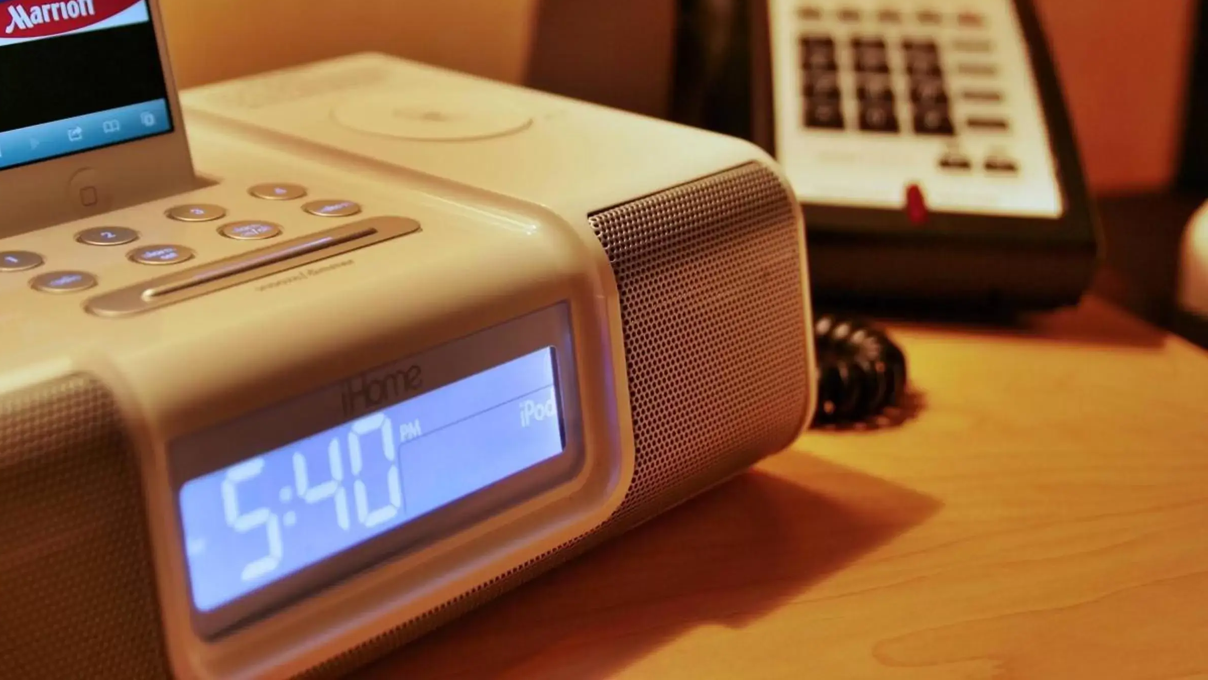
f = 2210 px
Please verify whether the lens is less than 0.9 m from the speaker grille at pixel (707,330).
Yes.

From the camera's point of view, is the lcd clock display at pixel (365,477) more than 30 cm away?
Yes.

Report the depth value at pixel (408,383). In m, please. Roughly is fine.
About 0.42 m from the camera.

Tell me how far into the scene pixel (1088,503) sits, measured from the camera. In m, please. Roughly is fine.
It's about 0.48 m away.

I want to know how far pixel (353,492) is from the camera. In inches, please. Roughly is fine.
Depth: 16 in.

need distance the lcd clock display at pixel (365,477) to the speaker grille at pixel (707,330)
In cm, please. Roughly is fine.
They're about 9 cm apart.

